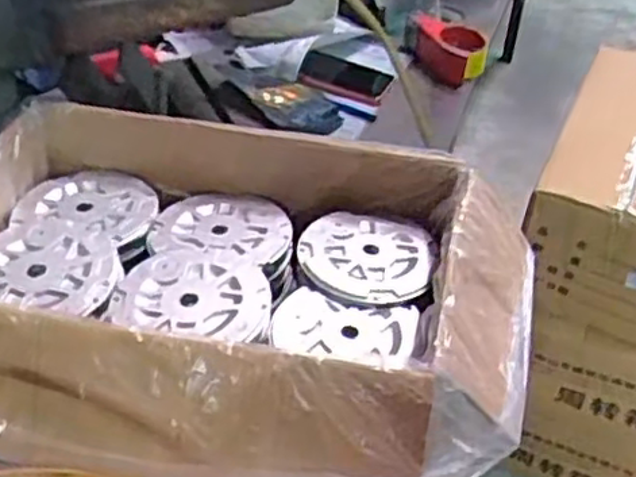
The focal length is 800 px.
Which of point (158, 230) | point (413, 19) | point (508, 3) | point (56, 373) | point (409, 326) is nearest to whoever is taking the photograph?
point (56, 373)

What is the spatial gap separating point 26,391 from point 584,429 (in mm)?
941

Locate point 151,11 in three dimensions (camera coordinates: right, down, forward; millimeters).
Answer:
(-160, -220, 796)

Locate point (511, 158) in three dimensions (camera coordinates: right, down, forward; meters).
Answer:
(0.466, -0.192, 1.924)

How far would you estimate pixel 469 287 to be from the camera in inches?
26.93

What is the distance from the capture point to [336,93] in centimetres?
118.0

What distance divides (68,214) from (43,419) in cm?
22.9

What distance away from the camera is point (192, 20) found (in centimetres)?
84.4

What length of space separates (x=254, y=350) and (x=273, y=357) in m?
0.015

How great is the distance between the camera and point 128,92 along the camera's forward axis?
1.042m

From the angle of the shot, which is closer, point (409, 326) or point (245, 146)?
point (409, 326)

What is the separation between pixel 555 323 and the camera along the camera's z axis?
3.868ft

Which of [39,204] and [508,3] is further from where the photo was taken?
[508,3]

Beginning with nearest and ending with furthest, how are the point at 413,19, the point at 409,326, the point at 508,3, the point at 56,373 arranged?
the point at 56,373 < the point at 409,326 < the point at 413,19 < the point at 508,3

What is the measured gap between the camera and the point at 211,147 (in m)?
0.811

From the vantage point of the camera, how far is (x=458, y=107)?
3.887 ft

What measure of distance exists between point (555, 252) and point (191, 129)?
56.9cm

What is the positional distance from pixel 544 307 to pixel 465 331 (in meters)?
0.577

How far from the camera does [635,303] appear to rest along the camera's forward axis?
111.1 cm

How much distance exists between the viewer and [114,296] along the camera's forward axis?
0.716 metres

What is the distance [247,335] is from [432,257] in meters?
0.200

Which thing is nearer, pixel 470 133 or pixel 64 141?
pixel 64 141

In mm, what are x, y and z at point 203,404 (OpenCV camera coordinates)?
(-87, 127, 617)
